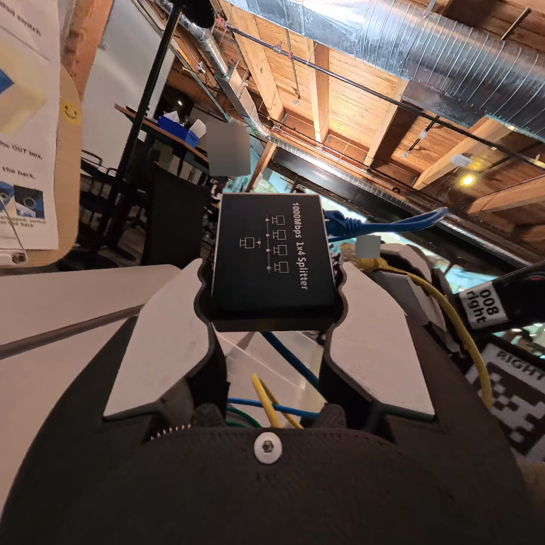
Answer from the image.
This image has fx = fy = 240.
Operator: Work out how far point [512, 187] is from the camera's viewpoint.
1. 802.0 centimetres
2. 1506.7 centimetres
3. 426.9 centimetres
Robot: 3
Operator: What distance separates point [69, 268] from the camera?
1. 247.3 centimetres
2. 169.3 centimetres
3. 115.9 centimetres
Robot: 2
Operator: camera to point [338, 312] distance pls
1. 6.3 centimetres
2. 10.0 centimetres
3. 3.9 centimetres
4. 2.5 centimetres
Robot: 2
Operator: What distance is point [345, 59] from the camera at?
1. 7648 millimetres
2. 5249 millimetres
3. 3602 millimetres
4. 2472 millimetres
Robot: 3
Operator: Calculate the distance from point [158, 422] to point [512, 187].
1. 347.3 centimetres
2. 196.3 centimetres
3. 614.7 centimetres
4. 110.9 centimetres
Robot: 3
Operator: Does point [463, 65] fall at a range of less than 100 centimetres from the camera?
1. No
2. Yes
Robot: 1
